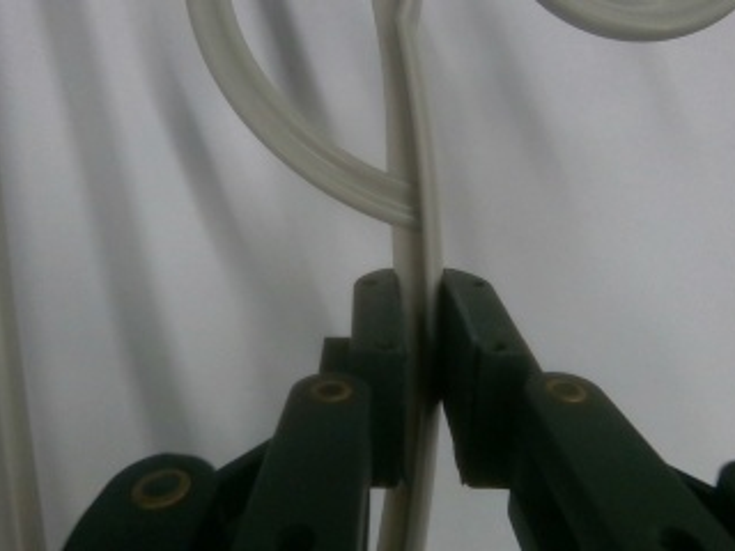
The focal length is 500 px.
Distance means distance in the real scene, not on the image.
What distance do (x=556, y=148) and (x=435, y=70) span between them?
0.177 ft

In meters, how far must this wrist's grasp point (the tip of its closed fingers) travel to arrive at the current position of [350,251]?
0.05

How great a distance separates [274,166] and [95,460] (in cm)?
9.7

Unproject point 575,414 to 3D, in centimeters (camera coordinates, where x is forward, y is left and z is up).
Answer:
(6.0, -2.5, -1.7)

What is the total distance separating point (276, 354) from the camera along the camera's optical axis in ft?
0.49

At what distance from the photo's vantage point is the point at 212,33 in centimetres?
9.9

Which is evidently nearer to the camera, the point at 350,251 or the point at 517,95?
the point at 350,251

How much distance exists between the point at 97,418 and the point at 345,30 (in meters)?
0.14

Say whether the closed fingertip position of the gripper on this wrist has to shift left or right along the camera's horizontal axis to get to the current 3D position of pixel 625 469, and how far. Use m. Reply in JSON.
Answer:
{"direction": "right", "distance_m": 0.017}

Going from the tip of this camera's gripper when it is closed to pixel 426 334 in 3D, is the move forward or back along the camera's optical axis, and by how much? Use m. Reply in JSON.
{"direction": "back", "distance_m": 0.023}

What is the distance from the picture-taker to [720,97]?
8.31 inches

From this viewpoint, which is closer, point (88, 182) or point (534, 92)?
point (88, 182)

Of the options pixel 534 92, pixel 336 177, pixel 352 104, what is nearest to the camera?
pixel 336 177

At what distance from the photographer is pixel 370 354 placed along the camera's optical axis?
0.225 feet

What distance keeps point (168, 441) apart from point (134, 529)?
97 millimetres

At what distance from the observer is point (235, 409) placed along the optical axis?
14.5 cm

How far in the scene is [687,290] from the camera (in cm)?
19.5

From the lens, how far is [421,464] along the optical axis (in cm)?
9.0

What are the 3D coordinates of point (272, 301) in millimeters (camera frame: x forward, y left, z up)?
(151, 29, -8)

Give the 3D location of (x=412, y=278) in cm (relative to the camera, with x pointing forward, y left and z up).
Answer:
(8.9, -0.8, -0.1)

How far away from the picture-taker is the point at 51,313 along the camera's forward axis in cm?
13.5

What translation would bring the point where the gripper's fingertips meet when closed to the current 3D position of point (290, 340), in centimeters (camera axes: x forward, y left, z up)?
(3.9, 3.3, -1.3)

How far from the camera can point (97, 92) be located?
14.5cm

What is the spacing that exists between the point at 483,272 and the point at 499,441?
10.5 cm

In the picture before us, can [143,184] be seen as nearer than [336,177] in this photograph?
No

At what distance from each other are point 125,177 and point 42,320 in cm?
4.5

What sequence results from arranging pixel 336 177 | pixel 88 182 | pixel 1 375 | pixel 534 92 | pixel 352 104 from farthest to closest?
pixel 534 92
pixel 352 104
pixel 88 182
pixel 1 375
pixel 336 177
